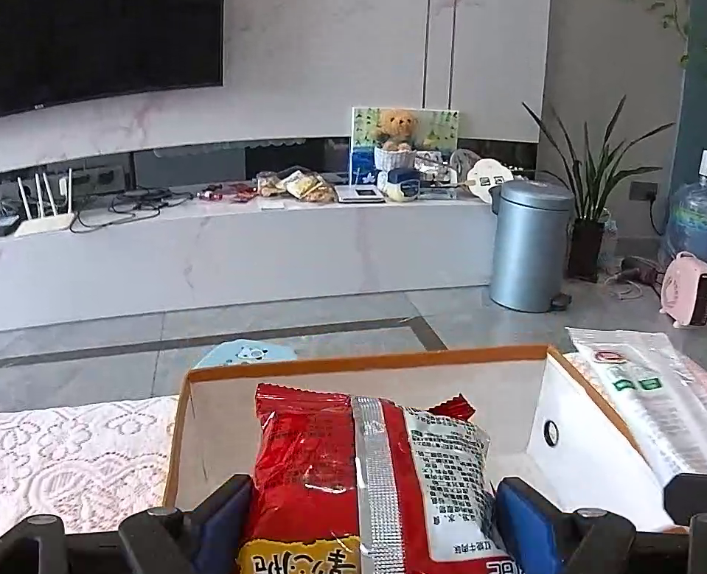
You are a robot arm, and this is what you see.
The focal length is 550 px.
Q: If I'm looking through this camera, how far away is point (320, 32) (metres)?
A: 1.69 meters
Q: Let me know the depth of point (317, 415). Measure in metres.
A: 0.15 meters
Q: Using depth, how far is point (123, 256) from point (317, 415) (metres)?
A: 1.58 meters
Q: Which of these two is further from the camera: point (123, 256), point (584, 190)?
A: point (584, 190)
Q: Farther one, point (56, 32) or point (637, 562)?
A: point (56, 32)
Q: From the camera, how far is point (103, 357) (metres)?
A: 1.42 meters
Q: Between point (56, 32) and point (637, 562), what's the distance (metres)?
A: 1.84 meters
